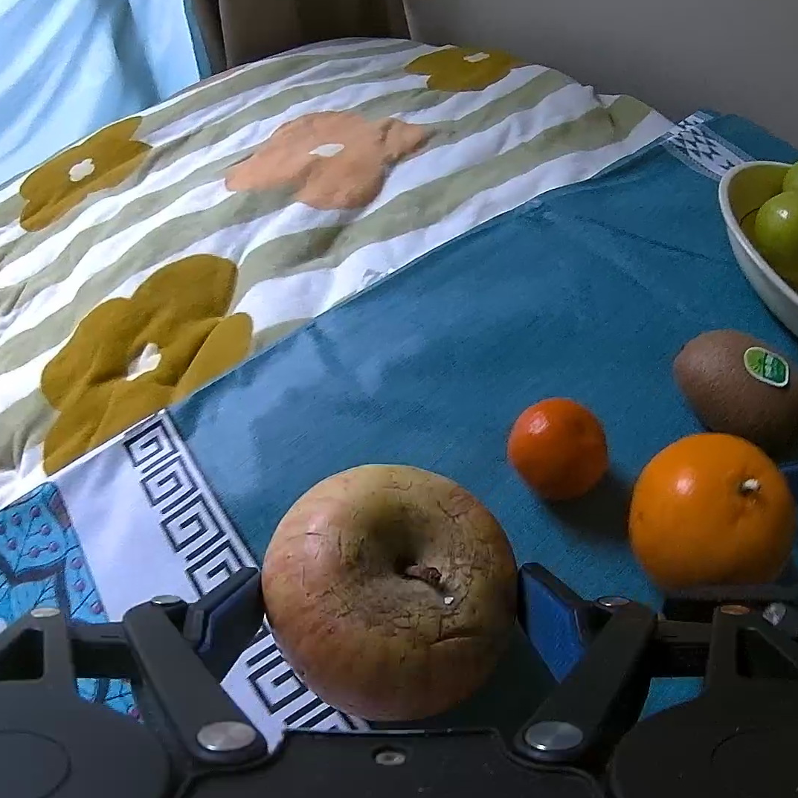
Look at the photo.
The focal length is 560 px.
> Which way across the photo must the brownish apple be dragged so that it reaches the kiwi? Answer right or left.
Right.
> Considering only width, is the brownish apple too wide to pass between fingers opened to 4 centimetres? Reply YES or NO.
YES.
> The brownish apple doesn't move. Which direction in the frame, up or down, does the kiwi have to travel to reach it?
Down.
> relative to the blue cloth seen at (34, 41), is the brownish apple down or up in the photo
Down.
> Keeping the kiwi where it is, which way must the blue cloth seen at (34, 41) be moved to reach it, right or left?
Right.
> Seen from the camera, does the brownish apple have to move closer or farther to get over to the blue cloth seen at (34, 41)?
Farther.
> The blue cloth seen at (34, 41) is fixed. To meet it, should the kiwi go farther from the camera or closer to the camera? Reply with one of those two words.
Farther.
